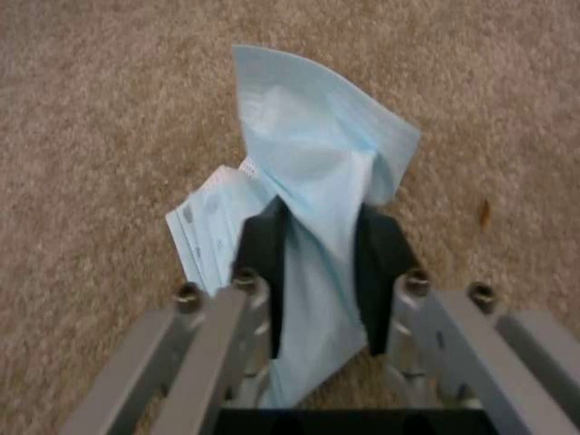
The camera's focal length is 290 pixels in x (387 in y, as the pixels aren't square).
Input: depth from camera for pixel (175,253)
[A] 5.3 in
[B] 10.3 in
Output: A
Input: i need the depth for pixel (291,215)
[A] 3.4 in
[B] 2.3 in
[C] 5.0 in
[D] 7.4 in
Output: C
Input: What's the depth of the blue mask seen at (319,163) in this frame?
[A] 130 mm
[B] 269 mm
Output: A
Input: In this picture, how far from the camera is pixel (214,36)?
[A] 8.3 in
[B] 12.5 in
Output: A
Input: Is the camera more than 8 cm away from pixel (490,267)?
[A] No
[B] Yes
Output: B
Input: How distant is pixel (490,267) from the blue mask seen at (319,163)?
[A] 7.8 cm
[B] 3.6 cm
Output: A
